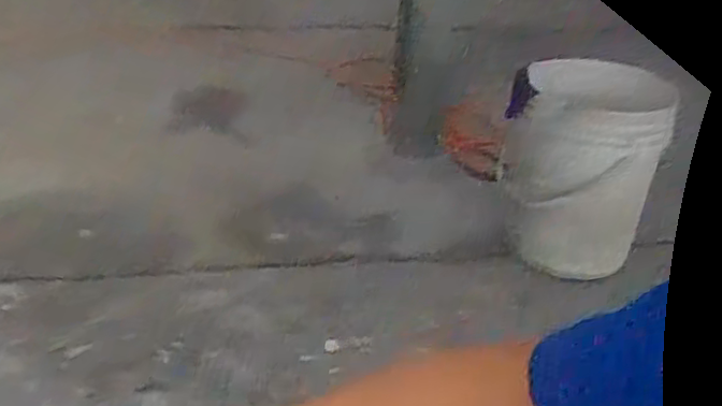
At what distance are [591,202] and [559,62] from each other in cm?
26.9

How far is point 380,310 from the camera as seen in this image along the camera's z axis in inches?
52.27

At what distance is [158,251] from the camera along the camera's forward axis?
1783 mm

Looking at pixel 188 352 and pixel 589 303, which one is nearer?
pixel 188 352

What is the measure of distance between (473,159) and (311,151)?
0.381 metres

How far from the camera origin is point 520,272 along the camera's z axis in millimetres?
1433

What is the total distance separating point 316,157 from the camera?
5.718 ft

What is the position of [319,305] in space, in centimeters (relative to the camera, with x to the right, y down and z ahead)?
(-7.3, 18.2, 130.9)

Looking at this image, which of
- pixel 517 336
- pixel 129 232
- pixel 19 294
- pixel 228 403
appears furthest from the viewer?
pixel 129 232

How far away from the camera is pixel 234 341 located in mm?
1250

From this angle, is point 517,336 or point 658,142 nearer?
point 658,142

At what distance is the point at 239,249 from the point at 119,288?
0.614 metres

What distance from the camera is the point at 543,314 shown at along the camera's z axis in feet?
4.903

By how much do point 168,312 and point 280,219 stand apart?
605mm

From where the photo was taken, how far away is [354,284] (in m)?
1.373

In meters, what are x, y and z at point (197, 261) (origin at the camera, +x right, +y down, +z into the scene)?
(-0.415, 0.148, 1.867)

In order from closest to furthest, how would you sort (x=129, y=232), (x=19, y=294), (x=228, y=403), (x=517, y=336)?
(x=228, y=403) < (x=19, y=294) < (x=517, y=336) < (x=129, y=232)

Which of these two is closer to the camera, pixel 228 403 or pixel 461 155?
pixel 228 403

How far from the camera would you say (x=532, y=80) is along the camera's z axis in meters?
1.410

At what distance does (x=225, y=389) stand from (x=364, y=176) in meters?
0.734

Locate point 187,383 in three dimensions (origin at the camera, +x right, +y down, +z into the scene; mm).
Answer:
(-276, 287, 1170)

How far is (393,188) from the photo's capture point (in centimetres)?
178.6

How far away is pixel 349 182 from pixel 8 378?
0.897 meters
